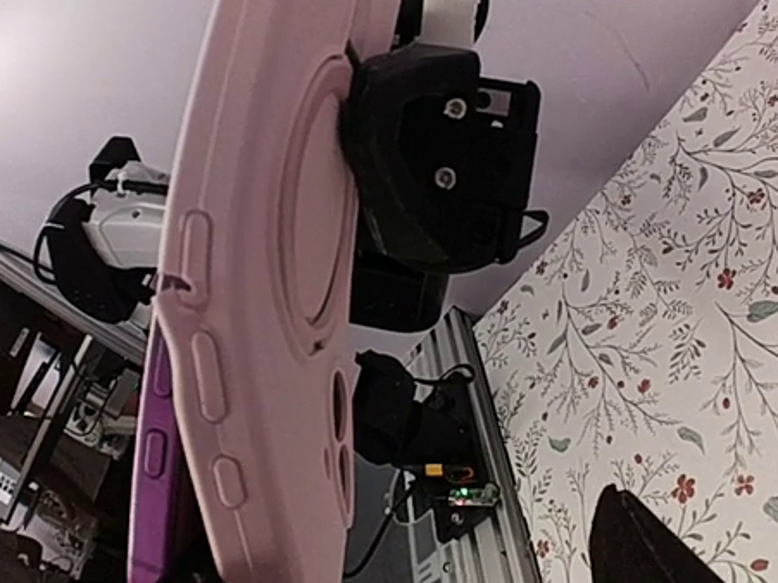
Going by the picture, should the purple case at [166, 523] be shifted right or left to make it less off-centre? right
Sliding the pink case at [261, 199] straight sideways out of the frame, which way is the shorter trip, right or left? left
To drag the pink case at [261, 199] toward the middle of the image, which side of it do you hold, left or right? right
